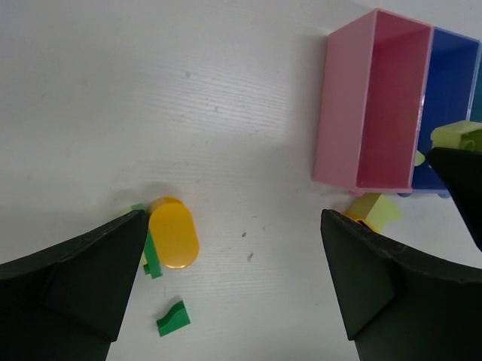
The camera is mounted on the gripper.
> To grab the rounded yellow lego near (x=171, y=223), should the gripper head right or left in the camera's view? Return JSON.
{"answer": "left"}
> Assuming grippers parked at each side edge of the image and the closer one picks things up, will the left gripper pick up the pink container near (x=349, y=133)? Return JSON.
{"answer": "no"}
